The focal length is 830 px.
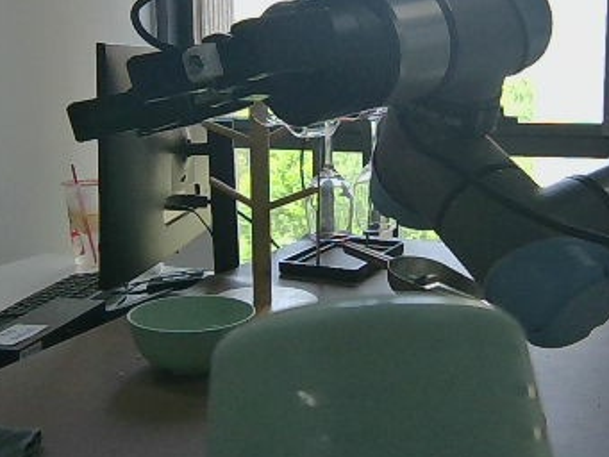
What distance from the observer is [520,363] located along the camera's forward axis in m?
0.096

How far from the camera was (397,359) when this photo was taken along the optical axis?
0.292ft

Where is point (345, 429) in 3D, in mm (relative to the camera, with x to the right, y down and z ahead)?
(4, 21, 86)

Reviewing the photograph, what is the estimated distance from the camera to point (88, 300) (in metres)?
1.274

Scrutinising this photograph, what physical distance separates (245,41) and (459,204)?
0.176m

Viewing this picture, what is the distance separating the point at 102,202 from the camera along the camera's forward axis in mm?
1065

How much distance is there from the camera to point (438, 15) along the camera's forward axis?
523 millimetres

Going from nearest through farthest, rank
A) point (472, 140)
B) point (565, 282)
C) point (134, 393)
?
point (565, 282) < point (472, 140) < point (134, 393)

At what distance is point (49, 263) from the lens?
1.776 m

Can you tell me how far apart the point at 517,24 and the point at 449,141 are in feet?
0.299

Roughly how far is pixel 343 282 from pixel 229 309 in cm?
32.3

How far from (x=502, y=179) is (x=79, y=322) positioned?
0.814 meters

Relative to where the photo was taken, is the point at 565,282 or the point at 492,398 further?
the point at 565,282

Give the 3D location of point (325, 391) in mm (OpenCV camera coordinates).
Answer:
(2, 17, 88)

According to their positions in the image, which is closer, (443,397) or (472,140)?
(443,397)

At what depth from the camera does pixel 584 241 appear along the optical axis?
498 millimetres

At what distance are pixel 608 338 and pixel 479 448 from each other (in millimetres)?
926

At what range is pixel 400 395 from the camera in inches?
3.44

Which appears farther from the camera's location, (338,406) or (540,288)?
(540,288)

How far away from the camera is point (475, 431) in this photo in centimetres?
8.7

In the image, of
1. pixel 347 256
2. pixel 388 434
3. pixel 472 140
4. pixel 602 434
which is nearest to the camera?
pixel 388 434

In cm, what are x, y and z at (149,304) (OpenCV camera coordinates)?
(-16.9, 8.2, 91.9)

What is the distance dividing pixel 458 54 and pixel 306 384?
47.1cm
